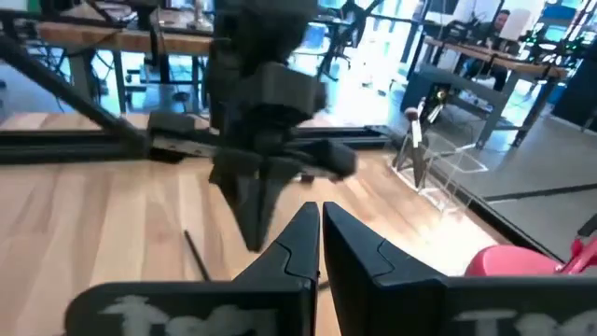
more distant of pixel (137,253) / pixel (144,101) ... pixel (144,101)
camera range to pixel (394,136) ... 631mm
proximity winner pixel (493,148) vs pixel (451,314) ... pixel (451,314)
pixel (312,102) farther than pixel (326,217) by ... 139mm
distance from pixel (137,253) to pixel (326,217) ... 307mm
